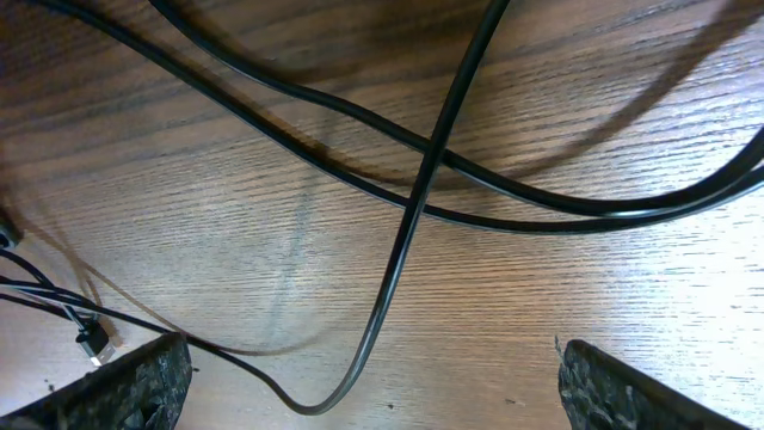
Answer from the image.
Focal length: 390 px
The Euclidean distance from the gripper fingertips to the small plug at (91, 339) is 22cm.
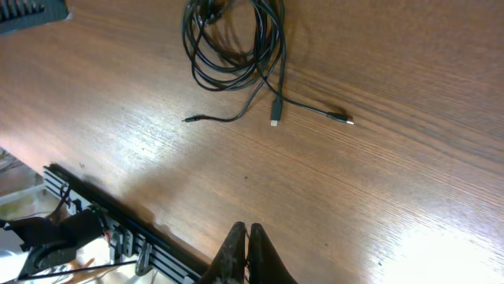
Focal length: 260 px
The Euclidean distance from the gripper fingertips to the small plug at (277, 106) is 23cm.
